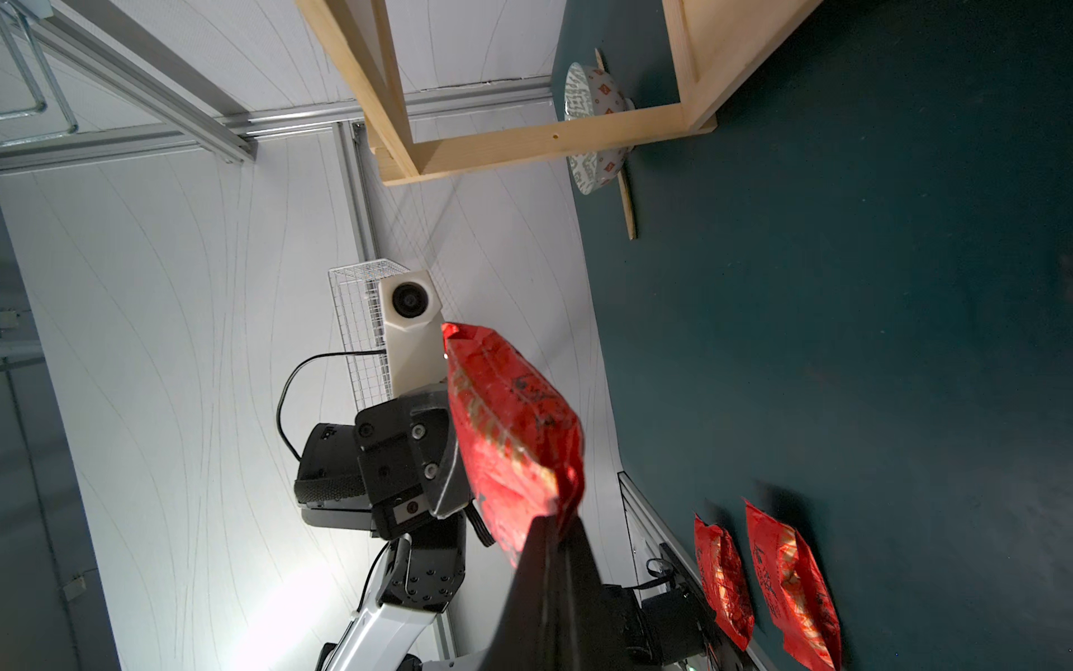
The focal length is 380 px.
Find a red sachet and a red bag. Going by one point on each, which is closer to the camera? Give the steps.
Red sachet: pixel (788, 571), depth ≈ 24.6 cm
Red bag: pixel (717, 555), depth ≈ 33.3 cm
Compare the depths: 24.6 < 33.3
Closer: red sachet
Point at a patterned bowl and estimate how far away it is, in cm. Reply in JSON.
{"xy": [594, 96], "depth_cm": 33.3}
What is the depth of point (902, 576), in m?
0.182
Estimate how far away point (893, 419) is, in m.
0.175
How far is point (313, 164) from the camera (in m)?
0.670
